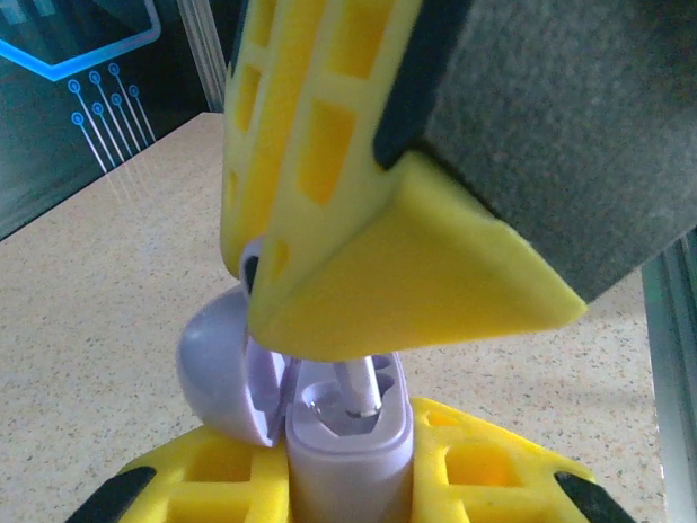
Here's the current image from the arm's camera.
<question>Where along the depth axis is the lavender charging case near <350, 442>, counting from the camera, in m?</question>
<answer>around 0.06 m</answer>
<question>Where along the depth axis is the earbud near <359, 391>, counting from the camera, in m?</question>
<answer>around 0.07 m</answer>
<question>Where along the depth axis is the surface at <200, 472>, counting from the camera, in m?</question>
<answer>around 0.07 m</answer>
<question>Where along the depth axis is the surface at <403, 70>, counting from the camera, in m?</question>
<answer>around 0.03 m</answer>
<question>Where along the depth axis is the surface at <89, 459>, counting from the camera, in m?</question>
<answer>around 0.31 m</answer>
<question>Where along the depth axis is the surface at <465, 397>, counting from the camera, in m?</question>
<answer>around 0.31 m</answer>
